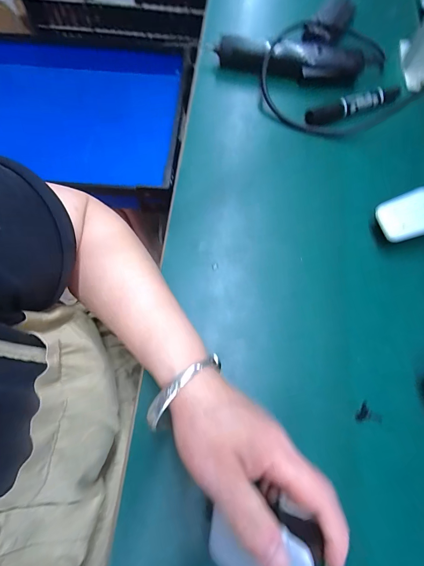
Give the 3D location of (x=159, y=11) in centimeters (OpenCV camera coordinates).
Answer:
(-12.1, -62.8, 70.6)

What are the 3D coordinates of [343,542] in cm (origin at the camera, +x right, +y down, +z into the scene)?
(7.4, 14.6, 17.1)

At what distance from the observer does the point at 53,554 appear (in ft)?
0.658

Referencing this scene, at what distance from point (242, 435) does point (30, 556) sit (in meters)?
0.152

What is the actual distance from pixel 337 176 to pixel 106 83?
76.9cm

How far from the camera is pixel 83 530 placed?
0.711 feet

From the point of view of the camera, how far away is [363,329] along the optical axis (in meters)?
0.318

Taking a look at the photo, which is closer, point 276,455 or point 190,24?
point 276,455

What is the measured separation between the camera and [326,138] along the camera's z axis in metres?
0.402

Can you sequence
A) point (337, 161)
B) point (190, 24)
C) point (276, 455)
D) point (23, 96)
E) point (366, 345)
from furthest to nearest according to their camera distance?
point (23, 96), point (190, 24), point (337, 161), point (366, 345), point (276, 455)

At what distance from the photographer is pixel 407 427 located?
11.16 inches

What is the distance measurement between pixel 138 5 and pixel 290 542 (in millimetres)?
966

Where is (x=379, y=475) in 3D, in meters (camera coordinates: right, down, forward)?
(0.147, 0.169, 0.269)

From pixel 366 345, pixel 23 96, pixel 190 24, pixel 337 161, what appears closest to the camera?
pixel 366 345

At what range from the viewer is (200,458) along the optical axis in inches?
7.02

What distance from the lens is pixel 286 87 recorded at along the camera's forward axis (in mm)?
434

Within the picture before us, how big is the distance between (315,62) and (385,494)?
19.69 inches

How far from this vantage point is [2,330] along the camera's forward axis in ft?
0.564

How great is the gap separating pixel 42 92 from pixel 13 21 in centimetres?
51.9

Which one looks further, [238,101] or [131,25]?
[131,25]

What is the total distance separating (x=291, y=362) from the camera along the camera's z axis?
0.304 metres

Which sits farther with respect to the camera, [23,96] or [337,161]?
[23,96]

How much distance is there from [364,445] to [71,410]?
0.251m
